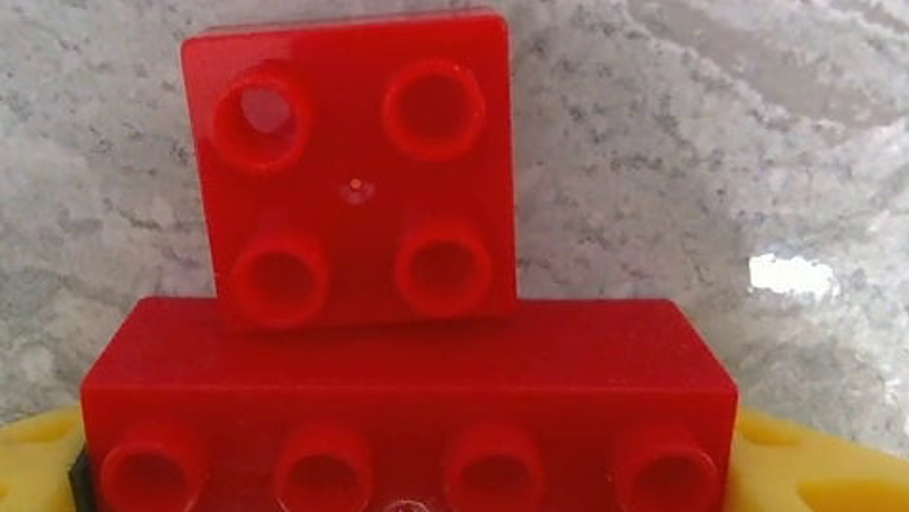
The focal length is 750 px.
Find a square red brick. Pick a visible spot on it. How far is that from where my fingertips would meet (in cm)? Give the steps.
Where the fingertips would meet: at (400, 443), depth ≈ 9.3 cm
Square red brick: at (352, 168), depth ≈ 7.4 cm
Forward = object depth - fingertip depth = 7.4 - 9.3 = -1.9 cm
Right of the fingertips ≈ -0.5 cm
Down from the fingertips ≈ -3.4 cm
Distance = sqrt(forward^2 + right^2 + down^2) = sqrt((-1.9)^2 + (-0.5)^2 + (-3.4)^2) = 3.9 cm
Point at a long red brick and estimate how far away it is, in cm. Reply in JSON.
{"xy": [407, 440], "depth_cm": 7.2}
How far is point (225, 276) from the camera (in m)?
0.077
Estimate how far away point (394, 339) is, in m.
0.079
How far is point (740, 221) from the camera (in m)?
0.086
